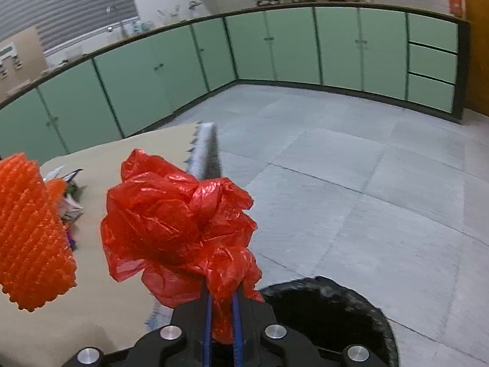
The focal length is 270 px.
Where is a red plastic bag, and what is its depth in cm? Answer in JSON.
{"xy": [171, 226], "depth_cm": 11.9}
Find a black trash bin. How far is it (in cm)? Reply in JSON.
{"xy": [328, 313], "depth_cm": 45.1}
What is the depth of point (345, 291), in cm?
44.0
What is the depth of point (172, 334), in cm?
7.9
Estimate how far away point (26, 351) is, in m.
0.244
